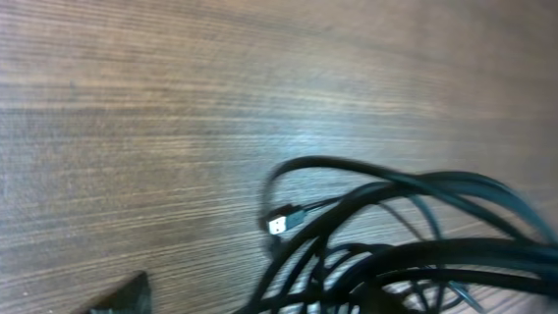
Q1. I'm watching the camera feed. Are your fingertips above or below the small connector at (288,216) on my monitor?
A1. below

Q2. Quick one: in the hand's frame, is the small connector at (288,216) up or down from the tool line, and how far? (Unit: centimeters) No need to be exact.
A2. 5 centimeters down

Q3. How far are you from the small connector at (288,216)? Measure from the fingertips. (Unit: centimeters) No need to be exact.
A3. roughly 14 centimeters

